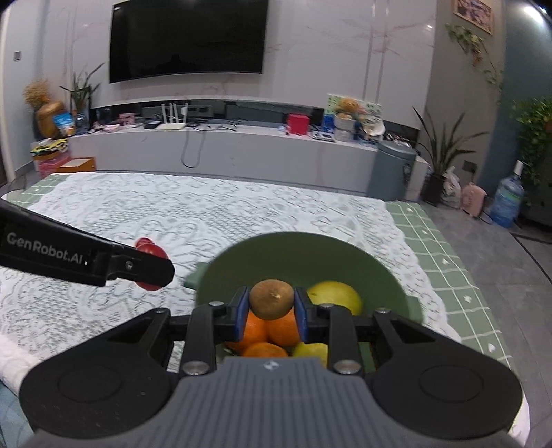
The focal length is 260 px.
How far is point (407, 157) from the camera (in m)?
1.256
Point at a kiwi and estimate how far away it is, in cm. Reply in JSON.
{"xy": [271, 297], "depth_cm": 13.2}
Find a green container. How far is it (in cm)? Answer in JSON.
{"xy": [299, 258], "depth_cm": 30.1}
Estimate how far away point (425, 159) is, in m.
1.637
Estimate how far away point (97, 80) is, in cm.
149.2
